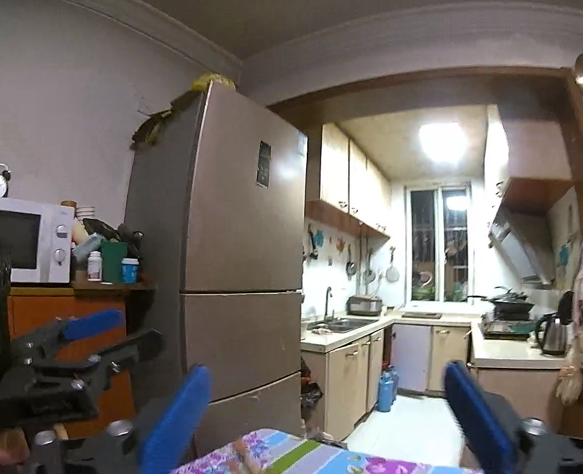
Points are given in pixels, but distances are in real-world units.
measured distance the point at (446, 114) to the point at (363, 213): 109 centimetres
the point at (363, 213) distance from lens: 254 centimetres
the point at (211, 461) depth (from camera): 54 centimetres
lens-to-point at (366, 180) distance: 266 centimetres
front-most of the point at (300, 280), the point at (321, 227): the point at (300, 280)
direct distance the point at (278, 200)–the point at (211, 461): 90 centimetres
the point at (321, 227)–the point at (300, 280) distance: 155 centimetres
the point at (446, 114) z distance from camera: 185 centimetres
